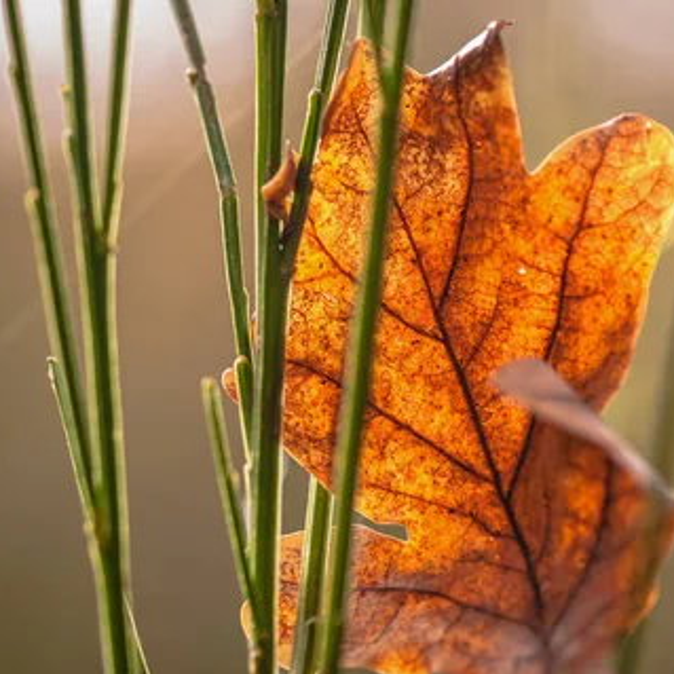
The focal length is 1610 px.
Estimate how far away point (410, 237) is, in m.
0.195
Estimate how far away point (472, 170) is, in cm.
19.2
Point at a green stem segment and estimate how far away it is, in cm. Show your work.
Location: (227, 480)
Opposite edges: (210, 379), (246, 601)
Size in the image = sqrt((246 - 210)^2 + (601 - 379)^2) = 225 px
Physical size ≈ 2.8 cm
Depth = focal length * physical size / size in the image = 1610 * 2.8 / 225 = 20.0 cm
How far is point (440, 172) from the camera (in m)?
0.191
